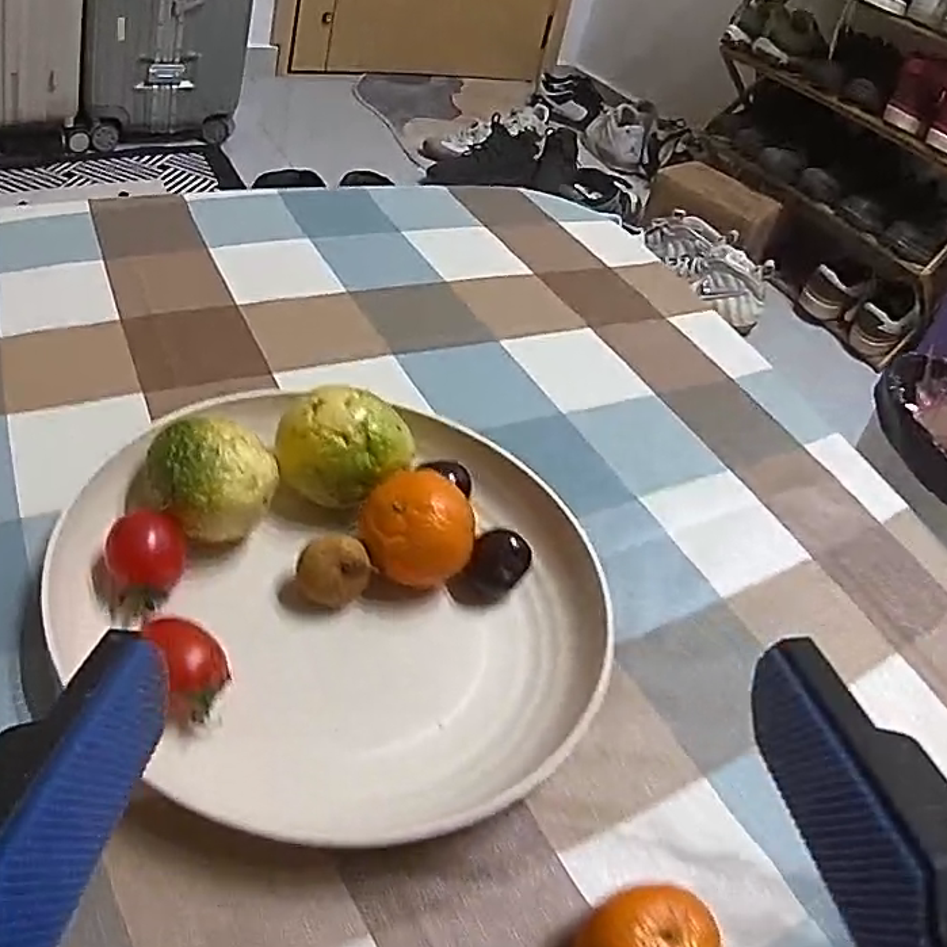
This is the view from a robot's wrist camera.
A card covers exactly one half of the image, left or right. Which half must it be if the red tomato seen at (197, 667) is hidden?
Left

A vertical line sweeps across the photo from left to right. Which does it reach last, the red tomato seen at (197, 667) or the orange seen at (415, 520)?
The orange

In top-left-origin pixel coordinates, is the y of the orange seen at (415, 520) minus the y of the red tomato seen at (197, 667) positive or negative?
Negative

